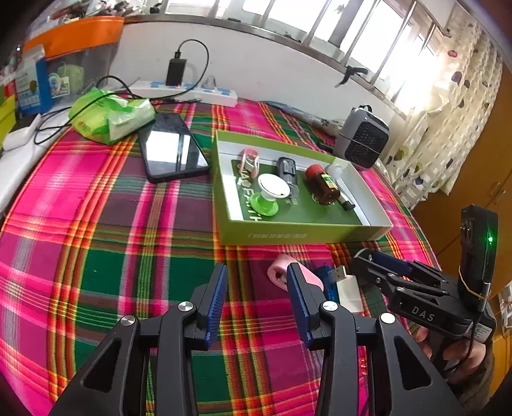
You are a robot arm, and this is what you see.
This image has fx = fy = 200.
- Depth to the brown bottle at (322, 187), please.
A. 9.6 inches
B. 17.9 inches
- A.
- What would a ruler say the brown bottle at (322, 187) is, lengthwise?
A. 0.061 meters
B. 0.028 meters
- A.
